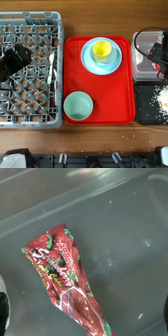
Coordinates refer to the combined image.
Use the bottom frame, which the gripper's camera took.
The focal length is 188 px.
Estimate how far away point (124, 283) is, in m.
0.21
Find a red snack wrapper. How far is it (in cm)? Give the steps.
Location: (67, 283)
Endpoints: (52, 301), (87, 280)
Apparent span = sqrt((87 - 52)**2 + (301 - 280)**2) = 41 px
Actual span ~ 4.2 cm
Distance = focal length * actual span / apparent span = 188 * 4.2 / 41 = 19.3 cm
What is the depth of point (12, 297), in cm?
20.6
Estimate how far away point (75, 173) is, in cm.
18.4
